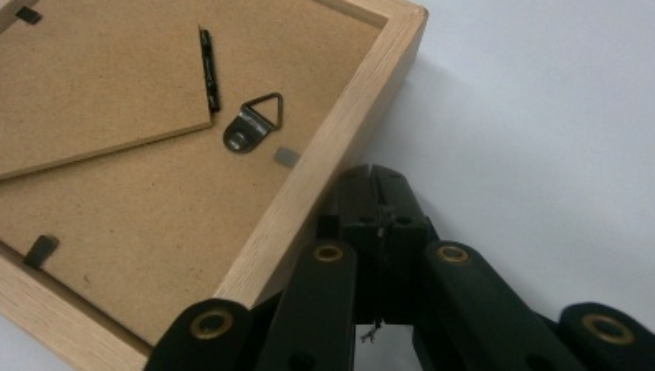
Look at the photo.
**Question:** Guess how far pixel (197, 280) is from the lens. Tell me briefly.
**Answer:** It's 80mm away.

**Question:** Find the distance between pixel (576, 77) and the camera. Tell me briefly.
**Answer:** Pixel (576, 77) sits about 128mm away.

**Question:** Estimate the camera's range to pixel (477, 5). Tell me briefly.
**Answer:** I'd estimate 141mm.

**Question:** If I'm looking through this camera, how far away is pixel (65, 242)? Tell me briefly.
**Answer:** 83mm from the camera.

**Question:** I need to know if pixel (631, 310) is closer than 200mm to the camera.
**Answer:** yes

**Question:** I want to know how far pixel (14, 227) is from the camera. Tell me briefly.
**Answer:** 85mm.

